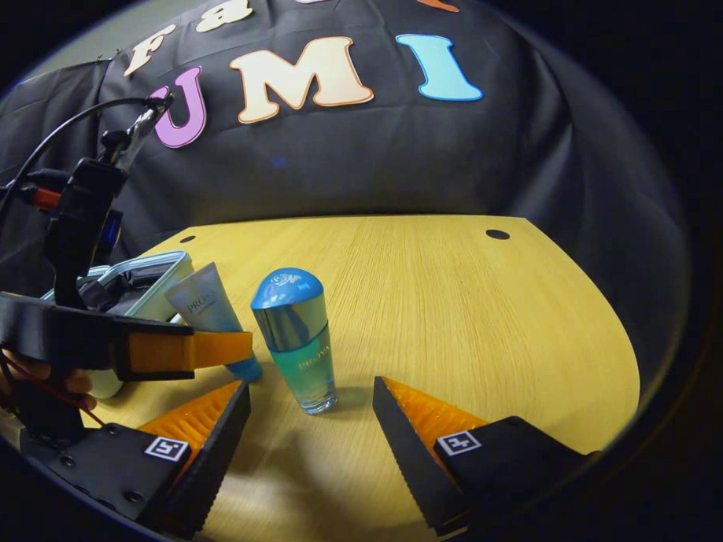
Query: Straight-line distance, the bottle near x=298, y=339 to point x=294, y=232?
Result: 51.9 centimetres
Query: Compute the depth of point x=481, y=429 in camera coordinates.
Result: 7.7 centimetres
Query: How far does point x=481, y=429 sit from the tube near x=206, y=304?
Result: 19.8 centimetres
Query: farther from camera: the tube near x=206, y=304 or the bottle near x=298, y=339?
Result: the tube
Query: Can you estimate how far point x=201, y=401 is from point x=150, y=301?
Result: 24.8 centimetres
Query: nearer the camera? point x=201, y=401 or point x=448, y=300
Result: point x=201, y=401
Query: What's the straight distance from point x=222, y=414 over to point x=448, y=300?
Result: 30.4 centimetres
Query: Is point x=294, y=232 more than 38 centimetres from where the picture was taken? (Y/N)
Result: Y
